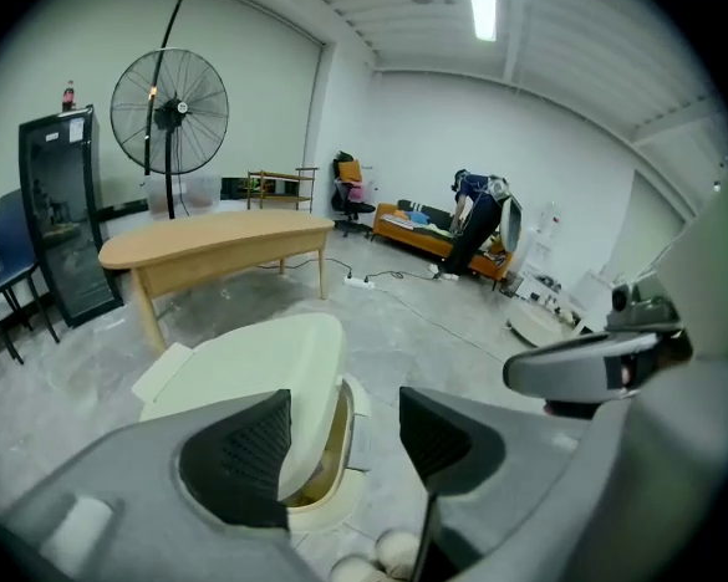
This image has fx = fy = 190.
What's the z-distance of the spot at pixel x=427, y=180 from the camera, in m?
Roughly 2.5 m
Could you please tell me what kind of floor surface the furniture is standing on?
A shiny grey floor
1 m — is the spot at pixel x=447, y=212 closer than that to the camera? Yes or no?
No
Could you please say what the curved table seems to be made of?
The curved table seems to be made of light-coloured wood.
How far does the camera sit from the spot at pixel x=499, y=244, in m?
Roughly 1.9 m
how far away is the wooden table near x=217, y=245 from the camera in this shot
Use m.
Roughly 0.4 m
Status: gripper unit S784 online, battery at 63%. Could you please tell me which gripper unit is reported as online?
The gripper unit reported as online is S784.
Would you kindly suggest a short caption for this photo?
Gripper's view of a busy room
